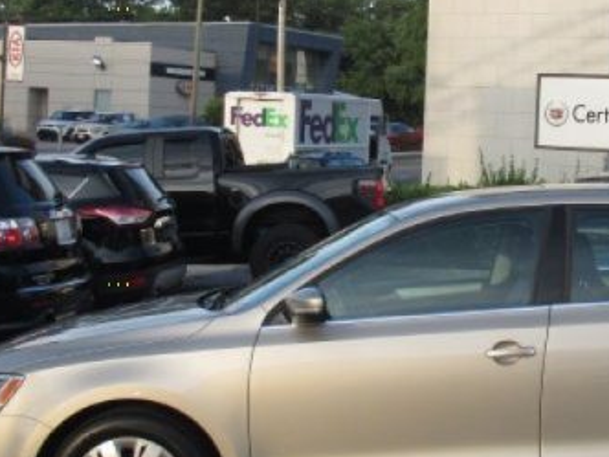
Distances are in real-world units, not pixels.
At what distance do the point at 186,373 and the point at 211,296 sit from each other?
0.79m

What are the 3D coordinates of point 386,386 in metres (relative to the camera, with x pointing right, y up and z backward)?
(0.32, -0.62, -5.10)

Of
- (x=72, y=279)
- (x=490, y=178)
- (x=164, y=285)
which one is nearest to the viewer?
(x=72, y=279)

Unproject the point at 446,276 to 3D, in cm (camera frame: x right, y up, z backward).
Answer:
(59, -20, -537)

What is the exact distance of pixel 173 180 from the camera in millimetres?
15010

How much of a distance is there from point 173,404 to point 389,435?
858 millimetres

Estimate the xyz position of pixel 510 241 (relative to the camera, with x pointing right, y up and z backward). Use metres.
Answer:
(0.86, -0.05, -5.32)

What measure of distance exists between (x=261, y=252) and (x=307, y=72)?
5956 centimetres

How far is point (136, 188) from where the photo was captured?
40.1ft

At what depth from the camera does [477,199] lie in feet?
18.1

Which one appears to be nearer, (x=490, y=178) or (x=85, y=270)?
(x=85, y=270)

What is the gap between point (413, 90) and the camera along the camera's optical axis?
74.2 meters

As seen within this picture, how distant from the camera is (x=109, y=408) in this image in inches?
209

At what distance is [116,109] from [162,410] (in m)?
57.5

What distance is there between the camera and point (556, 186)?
18.6 feet

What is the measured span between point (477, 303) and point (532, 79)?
20.1 metres

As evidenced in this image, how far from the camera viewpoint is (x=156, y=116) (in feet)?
201

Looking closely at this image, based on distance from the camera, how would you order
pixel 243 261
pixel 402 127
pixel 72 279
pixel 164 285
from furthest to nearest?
1. pixel 402 127
2. pixel 243 261
3. pixel 164 285
4. pixel 72 279

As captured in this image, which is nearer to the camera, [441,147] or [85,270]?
[85,270]

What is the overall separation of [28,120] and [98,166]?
5204cm

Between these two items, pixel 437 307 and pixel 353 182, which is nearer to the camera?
pixel 437 307

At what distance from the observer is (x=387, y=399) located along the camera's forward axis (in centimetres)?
510

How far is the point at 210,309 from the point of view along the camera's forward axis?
18.3ft
